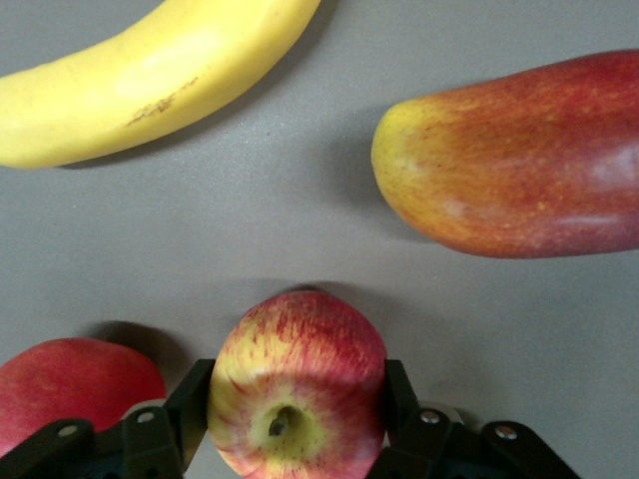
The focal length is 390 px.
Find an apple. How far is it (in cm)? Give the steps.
Location: (296, 394)
Opposite edges: (211, 384), (382, 384)
Apparent size = 382 - 211 = 171 px
Physical size ≈ 6.1 cm
Depth = focal length × physical size / apparent size = 390 × 6.1 / 171 = 13.9 cm
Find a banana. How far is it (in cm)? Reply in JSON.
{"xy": [121, 94], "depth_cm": 13.7}
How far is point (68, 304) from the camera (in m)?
0.20
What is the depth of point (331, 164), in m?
0.17
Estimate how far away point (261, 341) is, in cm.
13.4
